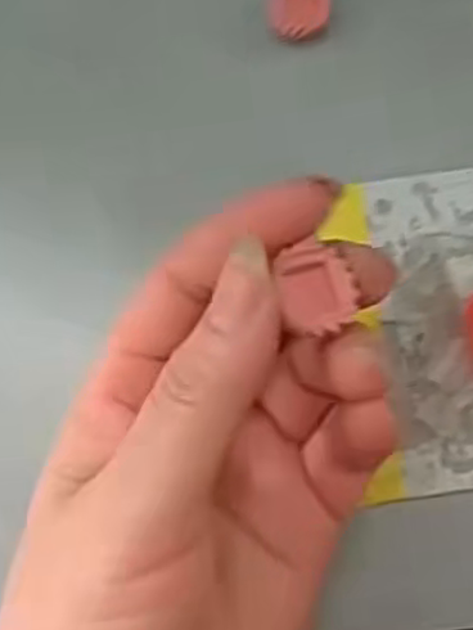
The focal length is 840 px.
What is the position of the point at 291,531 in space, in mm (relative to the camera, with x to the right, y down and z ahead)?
(13, 52, 212)

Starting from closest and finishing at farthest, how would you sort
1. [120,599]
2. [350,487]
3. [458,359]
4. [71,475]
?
[120,599] → [71,475] → [350,487] → [458,359]

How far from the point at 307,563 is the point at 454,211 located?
0.354ft

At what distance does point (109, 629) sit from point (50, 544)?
23mm

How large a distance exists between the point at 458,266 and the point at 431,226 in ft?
0.045

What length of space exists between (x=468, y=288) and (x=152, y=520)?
118 millimetres

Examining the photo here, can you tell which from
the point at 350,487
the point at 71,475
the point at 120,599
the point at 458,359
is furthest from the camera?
the point at 458,359

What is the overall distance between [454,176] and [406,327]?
0.048 m

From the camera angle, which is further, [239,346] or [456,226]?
[456,226]

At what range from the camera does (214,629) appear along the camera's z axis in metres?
0.201

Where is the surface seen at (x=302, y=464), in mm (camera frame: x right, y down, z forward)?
(16, 37, 214)

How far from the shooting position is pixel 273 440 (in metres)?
0.213

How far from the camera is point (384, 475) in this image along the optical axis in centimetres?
23.5

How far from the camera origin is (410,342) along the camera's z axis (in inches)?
9.52

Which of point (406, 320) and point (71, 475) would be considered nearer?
point (71, 475)

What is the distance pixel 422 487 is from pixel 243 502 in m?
0.055

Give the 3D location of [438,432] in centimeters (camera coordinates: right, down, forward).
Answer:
(5.5, 3.2, 23.8)

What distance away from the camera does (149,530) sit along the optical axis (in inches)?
6.82

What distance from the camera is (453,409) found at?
23.6 centimetres

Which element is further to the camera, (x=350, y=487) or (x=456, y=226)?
(x=456, y=226)

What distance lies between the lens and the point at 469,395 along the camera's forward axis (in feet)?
0.768

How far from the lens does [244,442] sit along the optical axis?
210 mm

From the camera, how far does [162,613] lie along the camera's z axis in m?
0.177
